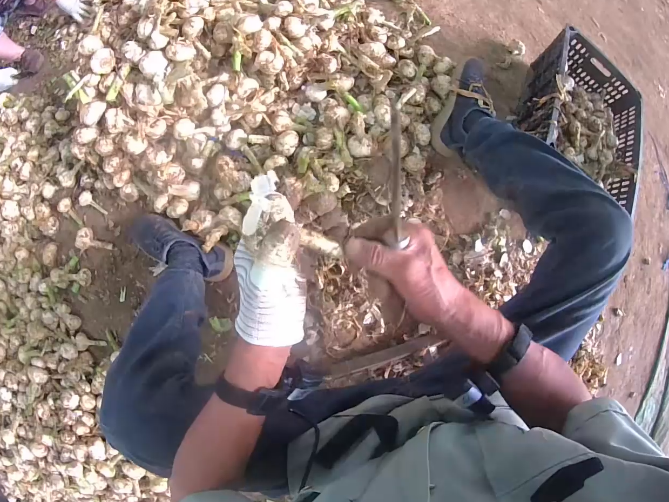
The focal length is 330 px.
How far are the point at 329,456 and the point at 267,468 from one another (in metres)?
0.089

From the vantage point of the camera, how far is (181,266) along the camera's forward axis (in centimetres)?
58.0

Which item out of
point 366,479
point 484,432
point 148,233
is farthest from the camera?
point 148,233

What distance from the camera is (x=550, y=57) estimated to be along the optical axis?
0.614 meters

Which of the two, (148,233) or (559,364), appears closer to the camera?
(559,364)

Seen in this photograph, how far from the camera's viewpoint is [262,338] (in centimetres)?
27.2

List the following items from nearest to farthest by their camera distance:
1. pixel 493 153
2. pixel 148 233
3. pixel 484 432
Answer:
pixel 484 432, pixel 493 153, pixel 148 233

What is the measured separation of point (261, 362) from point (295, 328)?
0.047 m

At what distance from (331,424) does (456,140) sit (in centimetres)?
59.4

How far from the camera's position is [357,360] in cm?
72.0

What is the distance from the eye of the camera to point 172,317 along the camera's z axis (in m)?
0.458

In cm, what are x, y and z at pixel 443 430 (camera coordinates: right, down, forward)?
(11.7, 18.1, 29.1)

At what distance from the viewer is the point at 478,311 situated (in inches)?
11.73

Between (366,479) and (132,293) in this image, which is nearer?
(366,479)

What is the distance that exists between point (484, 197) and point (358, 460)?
0.623m

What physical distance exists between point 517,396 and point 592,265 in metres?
0.205

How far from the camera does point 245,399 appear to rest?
288mm

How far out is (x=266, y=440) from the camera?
15.26 inches

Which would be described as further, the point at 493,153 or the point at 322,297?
the point at 322,297

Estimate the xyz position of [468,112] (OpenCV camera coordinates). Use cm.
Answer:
(29.8, -29.6, 63.3)

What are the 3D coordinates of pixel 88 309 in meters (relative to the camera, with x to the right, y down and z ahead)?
(-0.686, 0.166, 0.734)

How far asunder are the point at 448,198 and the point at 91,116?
2.651ft

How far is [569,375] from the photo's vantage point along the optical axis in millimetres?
283
